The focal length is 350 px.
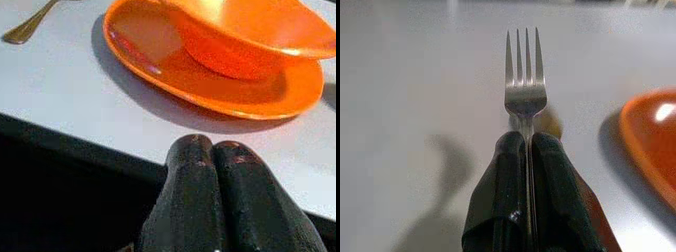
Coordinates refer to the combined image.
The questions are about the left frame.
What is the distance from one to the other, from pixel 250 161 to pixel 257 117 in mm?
187

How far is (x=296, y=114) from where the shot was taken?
28.1cm

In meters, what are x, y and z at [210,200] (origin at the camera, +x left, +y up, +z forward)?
(-0.008, -0.014, 0.065)

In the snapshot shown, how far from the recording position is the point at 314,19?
1.169 feet

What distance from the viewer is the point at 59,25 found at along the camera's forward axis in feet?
1.117

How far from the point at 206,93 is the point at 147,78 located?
53mm

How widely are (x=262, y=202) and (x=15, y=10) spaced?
34.7 cm

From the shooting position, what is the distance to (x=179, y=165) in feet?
0.248

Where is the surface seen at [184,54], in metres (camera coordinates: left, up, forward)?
(-0.016, 0.069, 0.338)

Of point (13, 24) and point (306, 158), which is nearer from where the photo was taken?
point (306, 158)

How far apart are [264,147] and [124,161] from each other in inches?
4.21

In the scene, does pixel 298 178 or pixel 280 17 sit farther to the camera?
pixel 280 17

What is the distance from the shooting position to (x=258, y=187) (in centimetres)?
6.8

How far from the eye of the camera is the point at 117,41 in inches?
12.57

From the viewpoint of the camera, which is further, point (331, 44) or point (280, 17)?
point (280, 17)

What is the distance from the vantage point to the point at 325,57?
26.9 cm

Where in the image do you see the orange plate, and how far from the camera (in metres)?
(168, 58), 0.326 metres

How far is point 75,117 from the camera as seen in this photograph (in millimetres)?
237
